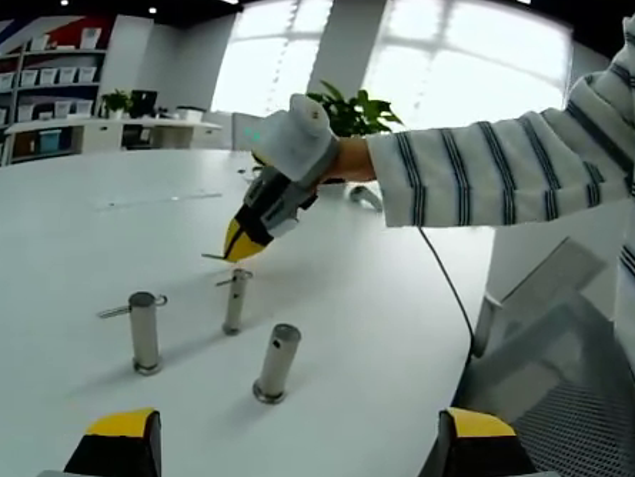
<question>Which lies at the greater depth: the spot at pixel column 256, row 97 or the spot at pixel column 251, row 354?</question>
<answer>the spot at pixel column 256, row 97</answer>
<question>What's the camera depth reading for the spot at pixel column 53, row 190?</question>
<answer>about 45.5 cm</answer>
<question>distance from camera to the spot at pixel column 77, row 436?</question>
<answer>about 11.6 cm</answer>
<question>Work out how far the spot at pixel column 383, row 72 is from the camera's viewpoint.</question>
<answer>about 250.9 cm</answer>
